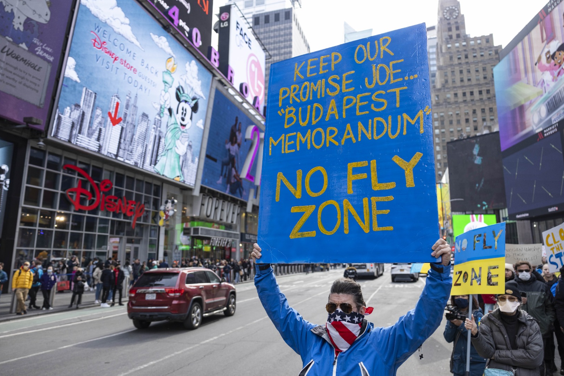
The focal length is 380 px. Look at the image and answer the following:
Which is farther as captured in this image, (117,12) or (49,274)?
(117,12)

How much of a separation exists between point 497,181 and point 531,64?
2336cm

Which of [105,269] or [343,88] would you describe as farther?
[105,269]

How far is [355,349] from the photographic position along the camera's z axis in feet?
7.48

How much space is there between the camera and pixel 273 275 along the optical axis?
9.08ft

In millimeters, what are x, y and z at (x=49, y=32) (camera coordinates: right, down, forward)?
(-11114, -7441, 17928)

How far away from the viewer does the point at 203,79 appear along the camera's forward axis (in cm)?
3165

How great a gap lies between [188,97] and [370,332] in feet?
97.5

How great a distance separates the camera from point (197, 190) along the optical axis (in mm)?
33895

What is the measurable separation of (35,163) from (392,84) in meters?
23.0

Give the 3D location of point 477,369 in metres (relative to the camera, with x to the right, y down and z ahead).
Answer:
(2.31, 2.15, 4.44)

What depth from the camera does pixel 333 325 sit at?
233 cm

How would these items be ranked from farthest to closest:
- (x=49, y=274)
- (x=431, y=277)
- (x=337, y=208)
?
(x=49, y=274) > (x=337, y=208) > (x=431, y=277)

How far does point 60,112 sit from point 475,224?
64.5 ft

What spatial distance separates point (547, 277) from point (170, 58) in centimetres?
2613

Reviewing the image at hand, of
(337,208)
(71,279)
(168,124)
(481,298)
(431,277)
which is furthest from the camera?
(168,124)

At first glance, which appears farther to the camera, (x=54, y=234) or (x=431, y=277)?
(x=54, y=234)

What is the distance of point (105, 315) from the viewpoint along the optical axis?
543 inches

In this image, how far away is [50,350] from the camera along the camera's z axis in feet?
27.0

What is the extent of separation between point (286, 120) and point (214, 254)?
39.0 m

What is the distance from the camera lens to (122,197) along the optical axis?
27.0 m

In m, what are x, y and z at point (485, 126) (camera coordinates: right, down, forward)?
(39.54, -11.86, 72.88)

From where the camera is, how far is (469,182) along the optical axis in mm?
55322
